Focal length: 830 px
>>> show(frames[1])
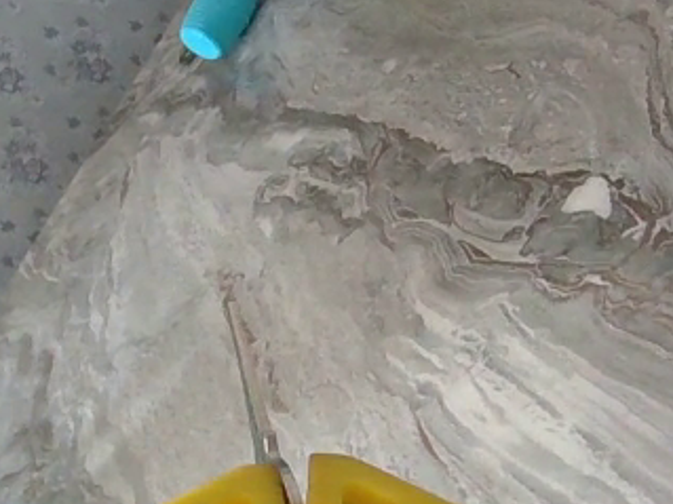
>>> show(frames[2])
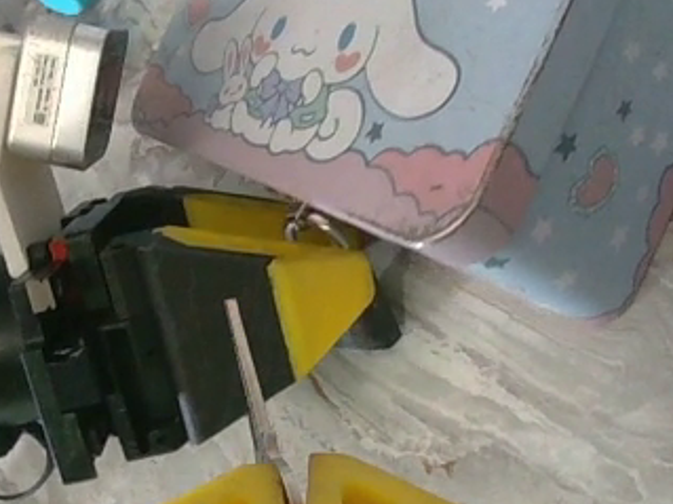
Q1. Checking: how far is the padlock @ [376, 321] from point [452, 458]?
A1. roughly 47mm

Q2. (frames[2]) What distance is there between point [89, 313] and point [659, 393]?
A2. roughly 151mm

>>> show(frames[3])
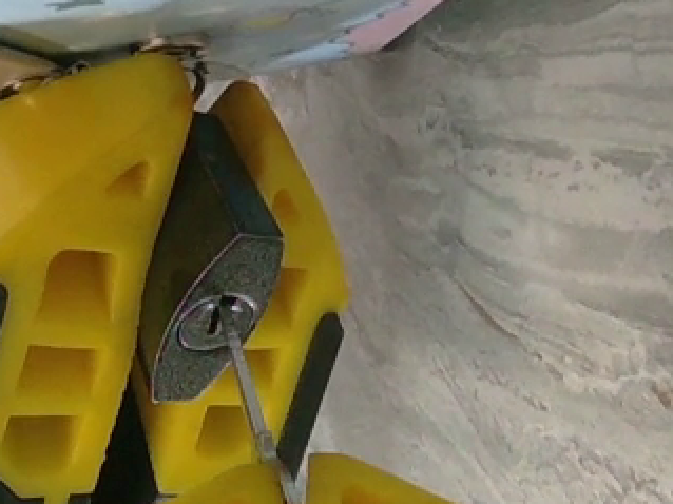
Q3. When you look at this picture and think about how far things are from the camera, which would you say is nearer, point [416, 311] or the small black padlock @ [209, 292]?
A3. the small black padlock @ [209, 292]

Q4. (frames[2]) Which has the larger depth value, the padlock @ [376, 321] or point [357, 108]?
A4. the padlock @ [376, 321]

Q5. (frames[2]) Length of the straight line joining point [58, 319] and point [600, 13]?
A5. roughly 158mm

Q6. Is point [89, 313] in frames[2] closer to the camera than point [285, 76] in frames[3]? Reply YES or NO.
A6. YES

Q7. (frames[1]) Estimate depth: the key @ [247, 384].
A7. roughly 411mm

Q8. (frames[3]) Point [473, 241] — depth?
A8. roughly 178mm

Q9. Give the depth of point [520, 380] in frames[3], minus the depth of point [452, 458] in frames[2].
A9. -72mm

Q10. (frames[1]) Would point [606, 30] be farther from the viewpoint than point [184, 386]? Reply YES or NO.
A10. NO

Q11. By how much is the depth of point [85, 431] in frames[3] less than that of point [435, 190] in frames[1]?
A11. 270mm

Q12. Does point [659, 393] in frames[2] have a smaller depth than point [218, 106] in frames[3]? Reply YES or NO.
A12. NO

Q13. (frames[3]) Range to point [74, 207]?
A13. roughly 104mm

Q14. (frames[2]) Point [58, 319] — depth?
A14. roughly 225mm

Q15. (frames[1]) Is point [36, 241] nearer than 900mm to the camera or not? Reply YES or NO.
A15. YES

